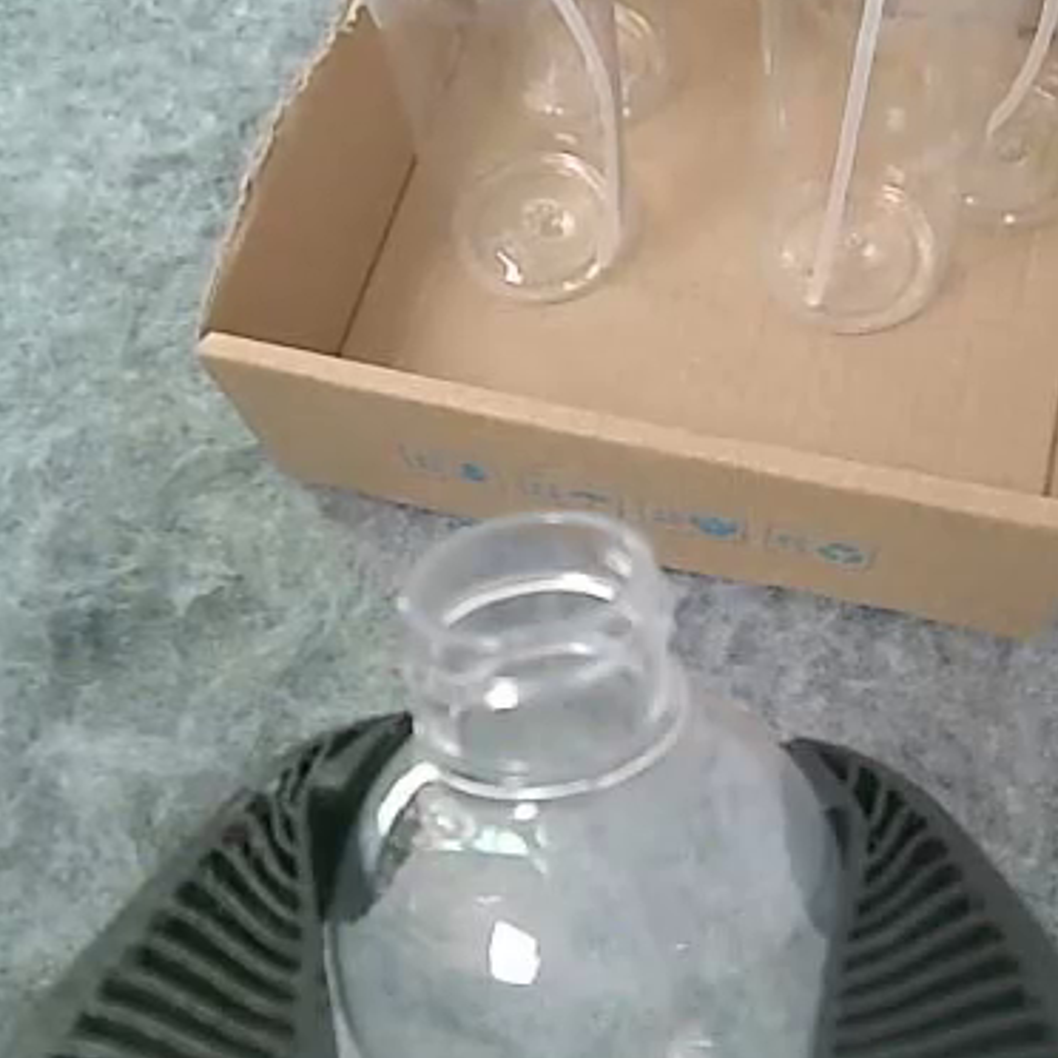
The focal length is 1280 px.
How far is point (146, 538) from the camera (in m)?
0.273
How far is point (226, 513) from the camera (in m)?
0.274
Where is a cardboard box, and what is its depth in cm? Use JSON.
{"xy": [738, 445], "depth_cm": 21.3}
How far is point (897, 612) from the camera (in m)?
0.254
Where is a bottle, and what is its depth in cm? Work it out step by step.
Position in the image: (587, 885)
Edges: (339, 874), (834, 874)
Apparent size = 834 - 339 = 495 px
Actual size ≈ 4.5 cm
Distance from the camera = focal length * actual size / apparent size = 1280 * 4.5 / 495 = 11.6 cm
